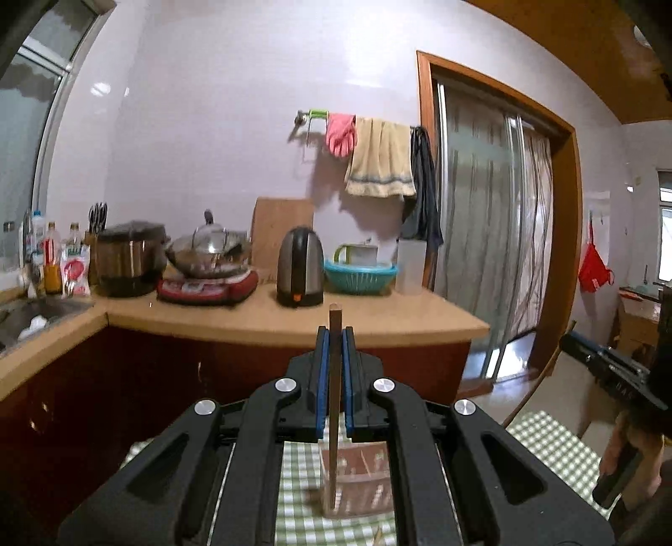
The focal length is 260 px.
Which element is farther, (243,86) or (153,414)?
(243,86)

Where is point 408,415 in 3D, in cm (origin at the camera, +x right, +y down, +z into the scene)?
(2.0, 4.0, 6.2)

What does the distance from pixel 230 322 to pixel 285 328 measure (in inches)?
5.67

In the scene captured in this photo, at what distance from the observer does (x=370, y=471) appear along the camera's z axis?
12.27 inches

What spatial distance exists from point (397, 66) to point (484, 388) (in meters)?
2.111

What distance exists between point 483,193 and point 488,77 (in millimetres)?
795

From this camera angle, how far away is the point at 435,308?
0.815 meters

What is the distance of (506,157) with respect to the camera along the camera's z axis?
1360mm

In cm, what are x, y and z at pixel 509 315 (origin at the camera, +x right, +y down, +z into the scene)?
(117.9, 30.1, 145.0)

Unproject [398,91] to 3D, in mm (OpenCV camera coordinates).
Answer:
(315, -900, 1046)

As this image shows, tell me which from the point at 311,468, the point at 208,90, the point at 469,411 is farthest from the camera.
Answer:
the point at 208,90

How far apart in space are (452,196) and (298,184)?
954 millimetres

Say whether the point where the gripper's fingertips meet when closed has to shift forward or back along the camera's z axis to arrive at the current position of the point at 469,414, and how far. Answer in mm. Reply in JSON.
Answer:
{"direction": "back", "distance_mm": 72}

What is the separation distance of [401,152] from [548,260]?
1.664 metres

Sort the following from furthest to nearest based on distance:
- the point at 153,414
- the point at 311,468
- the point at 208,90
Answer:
the point at 208,90
the point at 153,414
the point at 311,468

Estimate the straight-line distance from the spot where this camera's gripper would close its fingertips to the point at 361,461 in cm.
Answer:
29.7

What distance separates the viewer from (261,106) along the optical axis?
995 mm

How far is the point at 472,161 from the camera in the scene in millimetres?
1406

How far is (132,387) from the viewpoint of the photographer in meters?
0.571

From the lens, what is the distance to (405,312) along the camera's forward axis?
0.763 metres

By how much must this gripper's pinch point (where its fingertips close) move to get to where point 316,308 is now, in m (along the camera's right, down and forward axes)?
(-0.056, 0.075, 0.617)

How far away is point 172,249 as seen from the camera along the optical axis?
2.255 feet

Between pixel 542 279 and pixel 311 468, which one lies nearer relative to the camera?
pixel 311 468

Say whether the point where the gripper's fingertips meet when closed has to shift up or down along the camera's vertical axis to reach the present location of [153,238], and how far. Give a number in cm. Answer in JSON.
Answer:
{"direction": "up", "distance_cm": 14.8}

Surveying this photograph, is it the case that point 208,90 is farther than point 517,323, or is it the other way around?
point 517,323

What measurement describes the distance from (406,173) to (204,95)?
1058 millimetres

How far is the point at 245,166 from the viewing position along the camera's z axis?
103.8cm
